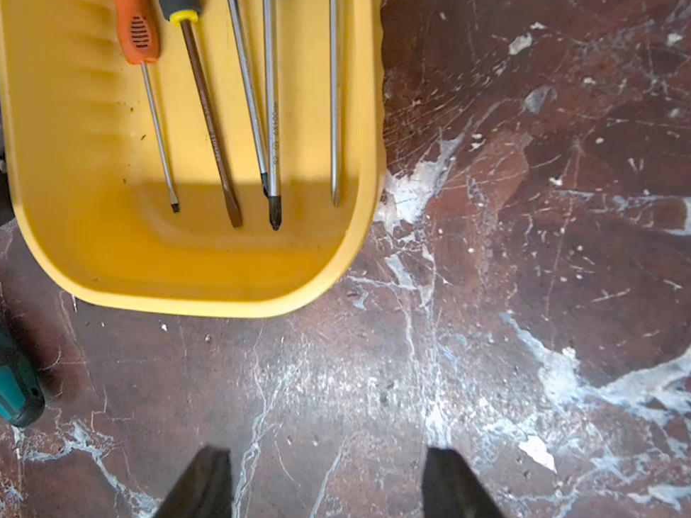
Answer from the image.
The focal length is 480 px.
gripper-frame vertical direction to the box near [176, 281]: Down
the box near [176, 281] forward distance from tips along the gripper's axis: 10.1 cm
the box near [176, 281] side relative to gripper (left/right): Left
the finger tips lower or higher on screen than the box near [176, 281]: Lower
